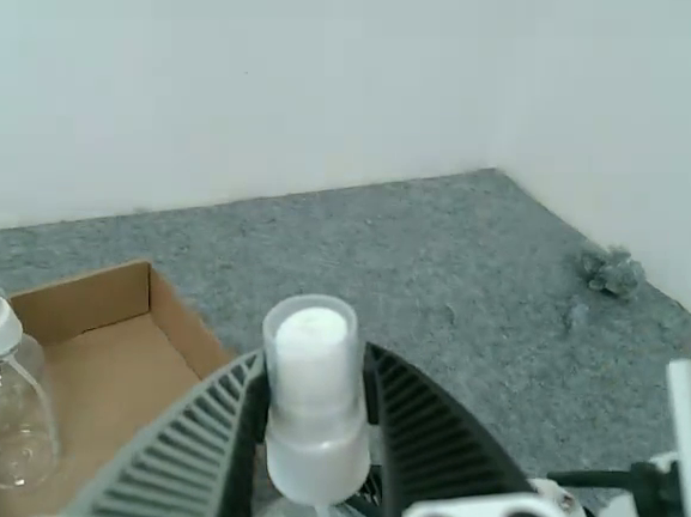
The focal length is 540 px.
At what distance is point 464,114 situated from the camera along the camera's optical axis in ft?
2.73

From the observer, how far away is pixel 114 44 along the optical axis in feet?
1.67

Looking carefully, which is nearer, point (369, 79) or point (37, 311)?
point (37, 311)

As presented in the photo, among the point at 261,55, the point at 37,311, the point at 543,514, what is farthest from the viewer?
the point at 261,55

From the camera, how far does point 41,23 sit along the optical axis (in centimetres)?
46.9

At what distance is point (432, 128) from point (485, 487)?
2.565 feet

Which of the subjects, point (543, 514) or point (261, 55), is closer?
point (543, 514)

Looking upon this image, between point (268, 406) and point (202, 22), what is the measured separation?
508mm

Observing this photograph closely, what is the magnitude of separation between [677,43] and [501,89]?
0.771ft

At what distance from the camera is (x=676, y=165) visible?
0.73 metres

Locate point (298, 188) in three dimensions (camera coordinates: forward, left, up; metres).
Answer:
(0.743, 0.064, 0.096)

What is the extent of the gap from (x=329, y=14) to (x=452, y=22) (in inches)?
7.29

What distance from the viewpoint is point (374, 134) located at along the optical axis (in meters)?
0.76

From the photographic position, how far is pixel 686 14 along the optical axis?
67.9cm

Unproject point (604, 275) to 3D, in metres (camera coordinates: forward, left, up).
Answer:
(0.710, -0.338, -0.023)

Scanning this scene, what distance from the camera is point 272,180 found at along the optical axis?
712 mm

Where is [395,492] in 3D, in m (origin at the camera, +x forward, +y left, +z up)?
(0.080, -0.007, -0.035)

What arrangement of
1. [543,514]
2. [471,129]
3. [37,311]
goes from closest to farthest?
1. [543,514]
2. [37,311]
3. [471,129]

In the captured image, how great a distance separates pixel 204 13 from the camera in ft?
1.76

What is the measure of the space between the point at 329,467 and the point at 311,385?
0.085 ft

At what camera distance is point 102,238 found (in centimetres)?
57.5

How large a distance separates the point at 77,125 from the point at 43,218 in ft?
0.36

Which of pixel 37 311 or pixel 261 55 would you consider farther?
pixel 261 55
